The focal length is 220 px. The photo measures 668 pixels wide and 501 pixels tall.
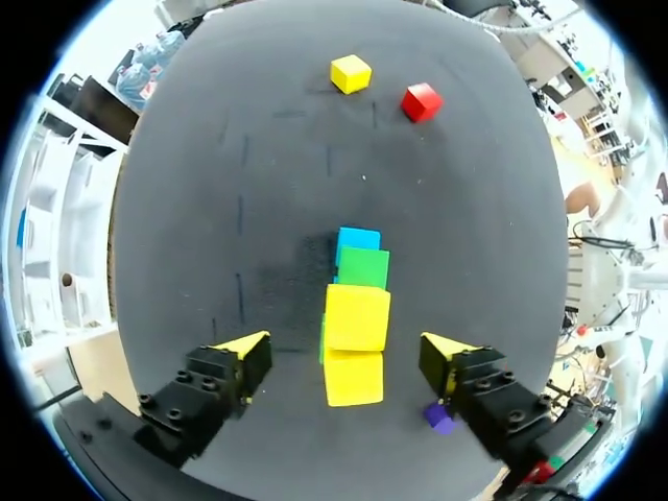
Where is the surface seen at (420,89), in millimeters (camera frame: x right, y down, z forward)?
(78, -170, 168)

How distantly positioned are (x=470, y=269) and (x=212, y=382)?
0.749ft

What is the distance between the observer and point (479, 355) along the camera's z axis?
0.07 metres

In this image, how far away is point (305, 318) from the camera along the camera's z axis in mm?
188

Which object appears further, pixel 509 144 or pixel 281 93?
pixel 509 144

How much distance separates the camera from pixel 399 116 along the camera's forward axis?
19.8 centimetres

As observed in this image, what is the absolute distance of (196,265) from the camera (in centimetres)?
18.1

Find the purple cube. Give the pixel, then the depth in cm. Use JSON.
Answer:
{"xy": [439, 419], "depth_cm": 16.8}

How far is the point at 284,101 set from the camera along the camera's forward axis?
0.19 metres

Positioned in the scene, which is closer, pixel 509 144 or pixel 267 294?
pixel 267 294

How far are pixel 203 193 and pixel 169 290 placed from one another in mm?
109

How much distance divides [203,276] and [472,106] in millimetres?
379

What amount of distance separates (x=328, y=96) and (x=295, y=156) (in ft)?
0.27

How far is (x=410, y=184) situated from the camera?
0.20 metres

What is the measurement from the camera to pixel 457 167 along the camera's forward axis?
0.20 metres

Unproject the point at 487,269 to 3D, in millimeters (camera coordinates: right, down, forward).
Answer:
(156, 16, 201)

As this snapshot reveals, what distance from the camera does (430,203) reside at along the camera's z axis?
19.8cm

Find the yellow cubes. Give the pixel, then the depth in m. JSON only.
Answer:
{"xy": [356, 316], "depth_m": 0.103}
